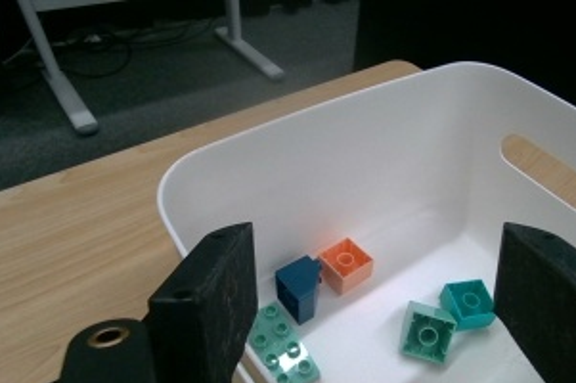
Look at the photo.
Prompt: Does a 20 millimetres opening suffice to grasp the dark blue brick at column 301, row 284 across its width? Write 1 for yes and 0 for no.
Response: 0

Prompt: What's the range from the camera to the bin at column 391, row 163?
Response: 322 millimetres.

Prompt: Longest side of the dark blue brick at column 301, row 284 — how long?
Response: 44 millimetres.

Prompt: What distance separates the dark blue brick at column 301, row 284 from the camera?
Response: 291 millimetres.

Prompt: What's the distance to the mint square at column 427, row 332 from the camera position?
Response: 297 millimetres.

